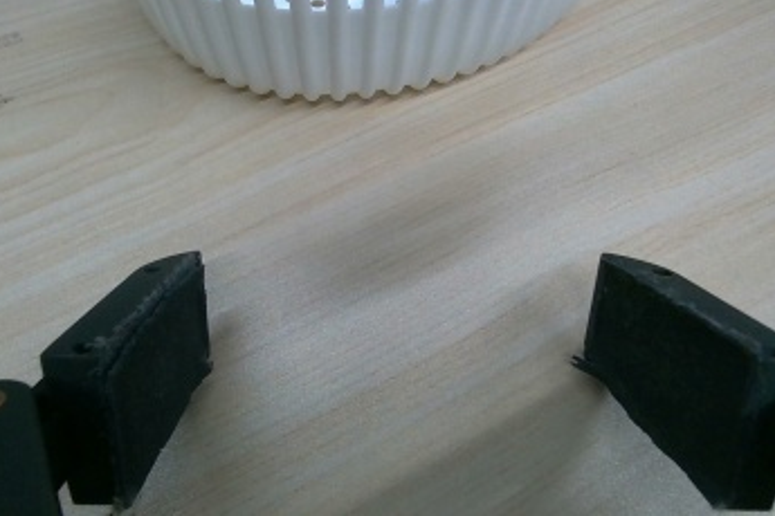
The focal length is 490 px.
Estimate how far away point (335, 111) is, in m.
0.143
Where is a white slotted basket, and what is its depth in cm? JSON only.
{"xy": [313, 39], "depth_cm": 12.3}
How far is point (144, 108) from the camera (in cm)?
14.5
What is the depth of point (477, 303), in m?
0.115
